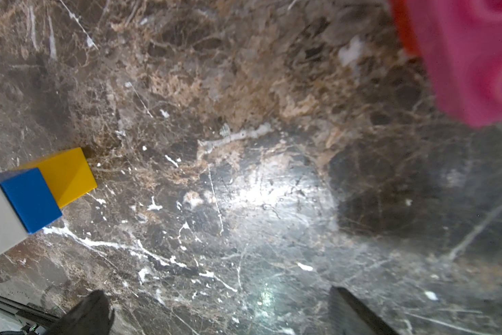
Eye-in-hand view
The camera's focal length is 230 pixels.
Operator: Approaching the blue lego brick near [27, 192]: gripper up or down in frame?
Robot: Up
Operator: which way does the pink brick near [477, 11] move in the image to get to the blue lego brick near [27, 192], up or down?
Robot: Down
Operator: Getting the blue lego brick near [27, 192] to the pink brick near [477, 11] means moving it which way on screen, right or left?
Robot: Right
Operator: depth relative to the camera, the pink brick near [477, 11] vs the blue lego brick near [27, 192]: farther or closer?
Robot: Closer
